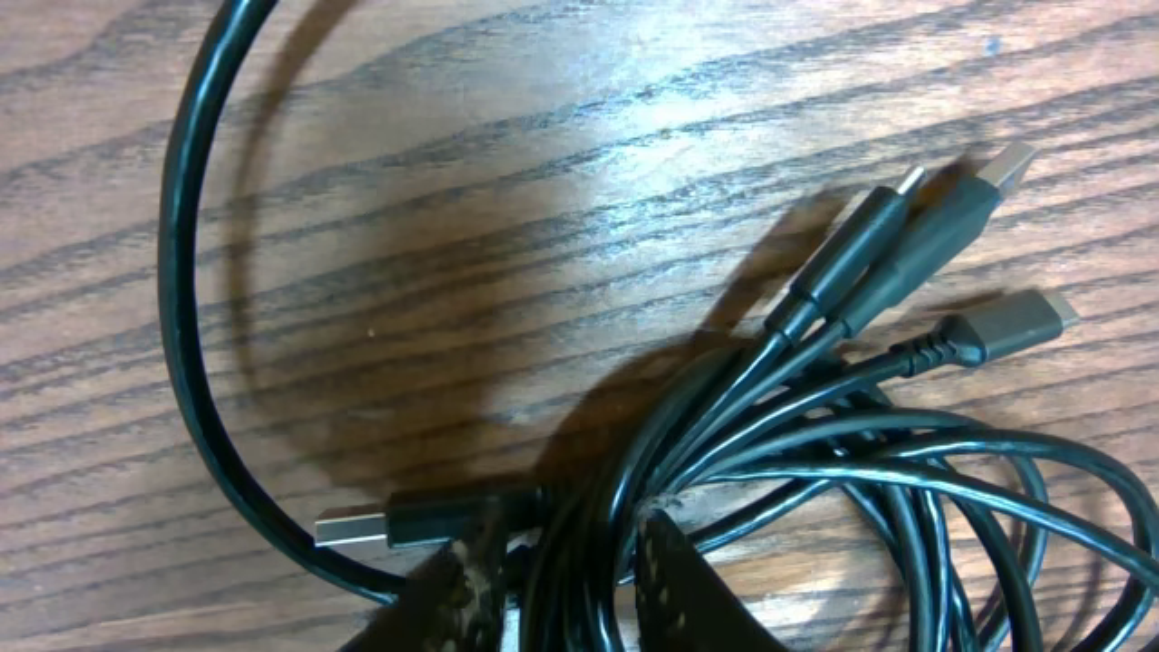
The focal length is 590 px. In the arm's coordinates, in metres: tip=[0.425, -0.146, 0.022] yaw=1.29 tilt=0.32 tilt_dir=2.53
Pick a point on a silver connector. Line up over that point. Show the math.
Silver connector: pixel (1004, 171)
Going straight down, the gripper lands at: (563, 477)
Gap right in the image ≈ 0.090 m
Gap up in the image ≈ 0.061 m
Image right, in the arm's axes = (cos(yaw), sin(yaw)) = (cos(1.29), sin(1.29)) = (0.277, 0.961)
Image up, in the arm's axes = (-sin(yaw), cos(yaw)) = (-0.961, 0.277)
Move = gap right × image right + gap up × image up = 0.090 × (0.277, 0.961) + 0.061 × (-0.961, 0.277) = (-0.034, 0.103) m
New position = tip + move = (0.425, -0.146) + (-0.034, 0.103) = (0.391, -0.043) m
Distance to move = √((-0.034)² + 0.103²) = 0.108 m
Lined up before the move (within 0.02 m)? 0.108 ≥ 0.02, so no
